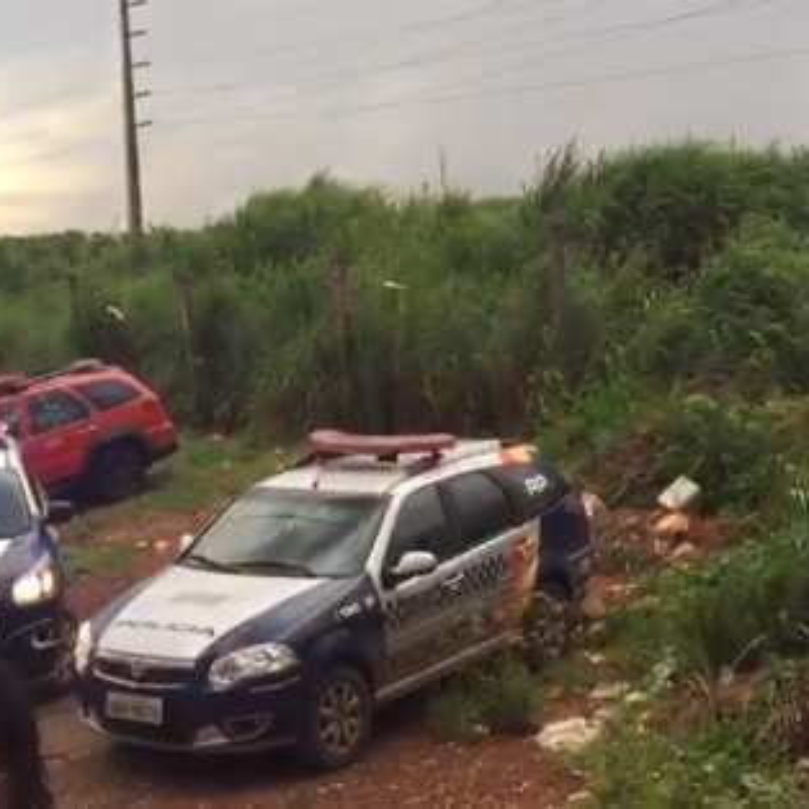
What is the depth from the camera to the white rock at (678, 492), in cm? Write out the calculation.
Edges: (663, 508), (692, 478)
Real size across the line of sight ≈ 33.5 cm
Size in the image = √((692 − 663)² + (508 − 478)²) = 42 px
Focal length ≈ 1770 px
Distance = focal length × real size ÷ size in the image = 1770 × 33.5 ÷ 42 = 1411.8 cm
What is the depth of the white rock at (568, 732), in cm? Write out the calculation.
Edges: (537, 743), (602, 726)
Real size across the line of sight ≈ 37.7 cm
Size in the image = √((602 − 537)² + (743 − 726)²) = 67 px
Distance = focal length × real size ÷ size in the image = 1770 × 37.7 ÷ 67 = 996.0 cm
